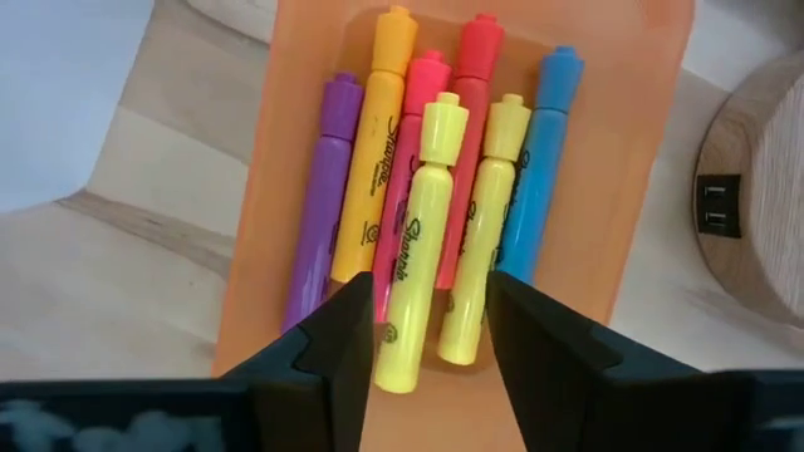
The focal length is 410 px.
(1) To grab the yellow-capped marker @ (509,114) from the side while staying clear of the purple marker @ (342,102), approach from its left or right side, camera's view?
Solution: right
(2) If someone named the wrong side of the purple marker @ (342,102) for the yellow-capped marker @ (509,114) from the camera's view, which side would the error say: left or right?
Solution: left
